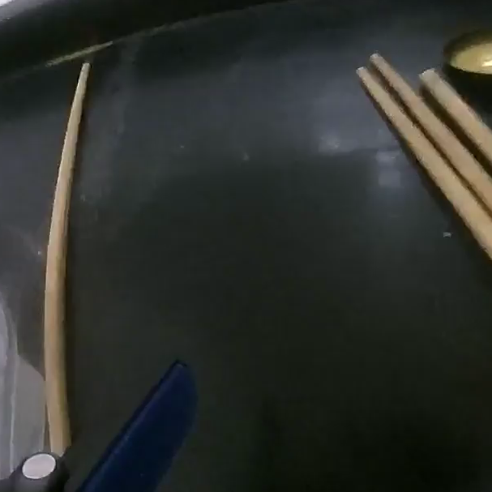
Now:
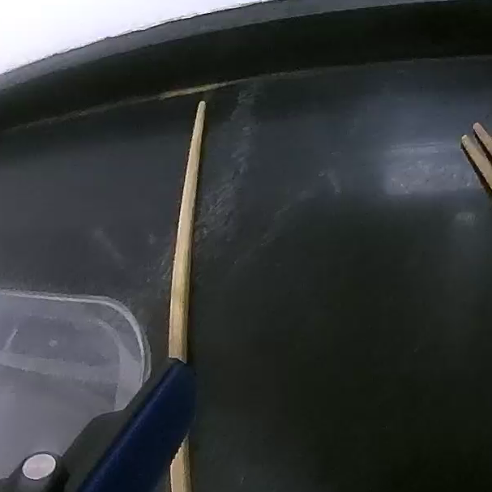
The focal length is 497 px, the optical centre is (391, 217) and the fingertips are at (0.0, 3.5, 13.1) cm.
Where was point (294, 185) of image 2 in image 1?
[179, 145]
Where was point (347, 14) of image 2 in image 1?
out of view
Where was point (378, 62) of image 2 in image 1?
[266, 3]
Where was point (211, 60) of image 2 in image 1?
[92, 19]
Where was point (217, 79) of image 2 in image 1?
[101, 40]
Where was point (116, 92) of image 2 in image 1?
[4, 65]
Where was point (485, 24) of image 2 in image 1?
out of view
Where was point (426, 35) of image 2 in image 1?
out of view
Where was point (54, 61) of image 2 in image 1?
out of view
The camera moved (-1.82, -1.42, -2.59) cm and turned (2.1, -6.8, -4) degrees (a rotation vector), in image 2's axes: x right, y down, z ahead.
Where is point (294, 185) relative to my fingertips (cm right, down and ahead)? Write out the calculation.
Match in image 1: (179, 145)
Lens distortion: too large to triangulate
Depth by eye ≈ 21.8 cm
Right of the camera = (x - centre x) · depth / focal length = (294 - 391) · 21.8 / 497 = -4.3 cm
Down from the camera = (y - centre y) · depth / focal length = (185 - 217) · 21.8 / 497 = -1.4 cm
From the fingertips = (right, down, depth) - fingertips = (-4.3, -1.4, 21.8) - (0.0, 3.5, 13.1) = (-4.3, -4.9, 8.7) cm
If I closed now, would that point be between the fingertips? no
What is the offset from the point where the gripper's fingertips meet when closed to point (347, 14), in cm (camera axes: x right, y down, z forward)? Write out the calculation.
Match in image 1: out of view, so can't triangulate
Depth by eye ≈ 21.4 cm
Right of the camera ≈ -2.0 cm
Down from the camera ≈ -9.4 cm
From the fingertips = (right, down, depth) - fingertips = (-2.0, -9.4, 21.4) - (0.0, 3.5, 13.1) = (-2.0, -12.9, 8.3) cm
If I closed now, would that point be between the fingertips? no
